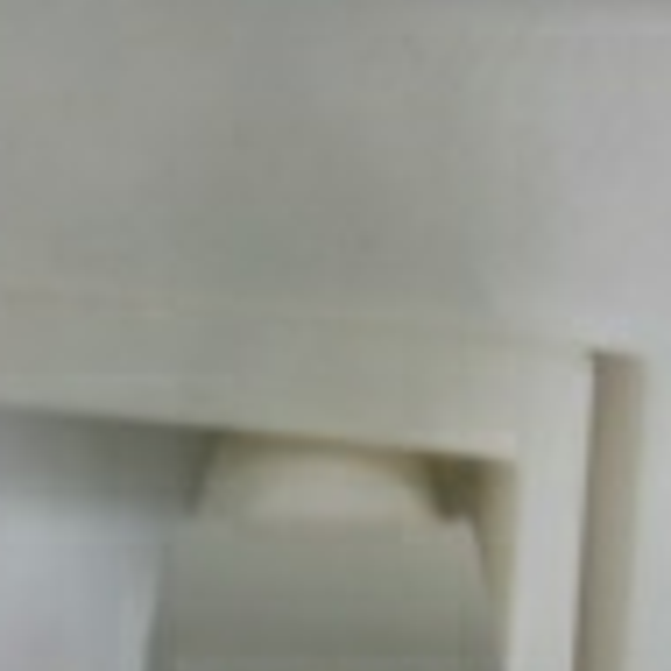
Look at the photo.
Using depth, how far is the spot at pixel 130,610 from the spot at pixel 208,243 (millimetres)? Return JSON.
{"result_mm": 43}
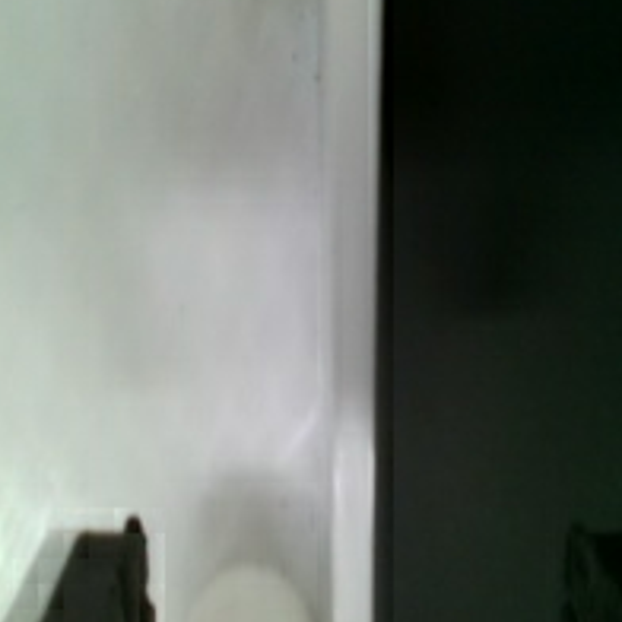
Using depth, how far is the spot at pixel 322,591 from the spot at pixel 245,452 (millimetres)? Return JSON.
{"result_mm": 27}
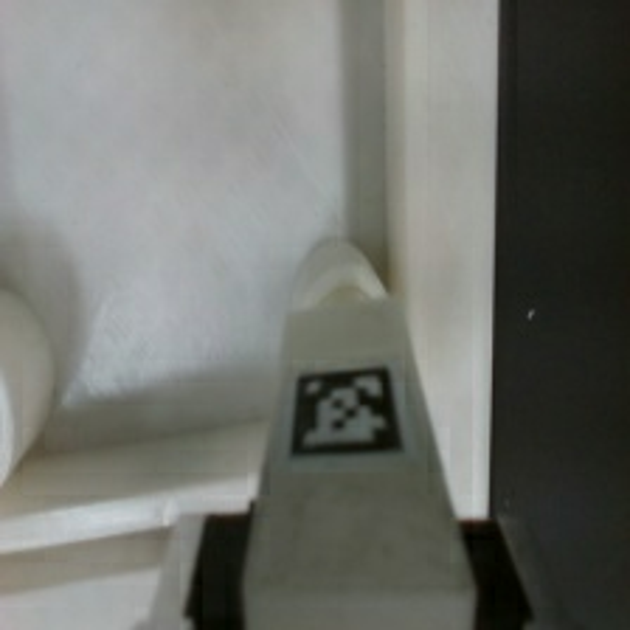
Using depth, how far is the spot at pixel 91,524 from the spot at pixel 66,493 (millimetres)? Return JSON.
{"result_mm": 11}
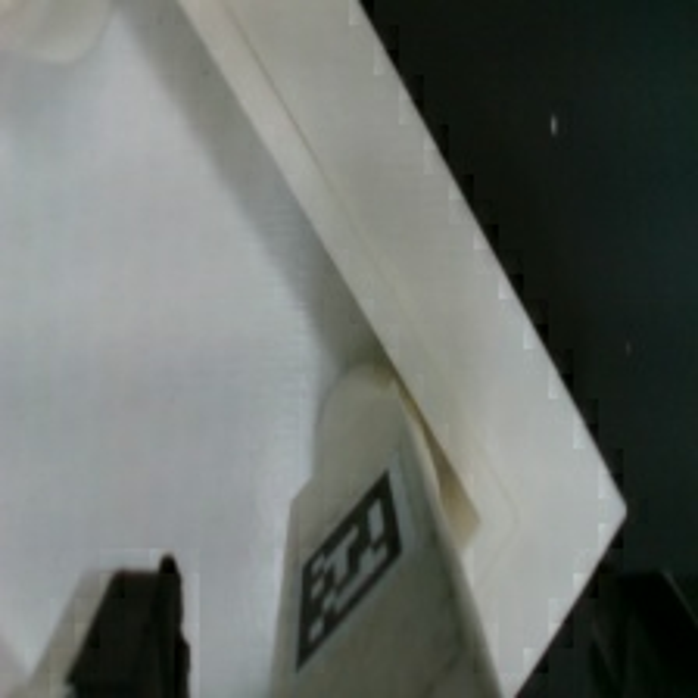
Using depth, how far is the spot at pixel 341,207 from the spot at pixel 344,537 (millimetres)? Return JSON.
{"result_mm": 42}
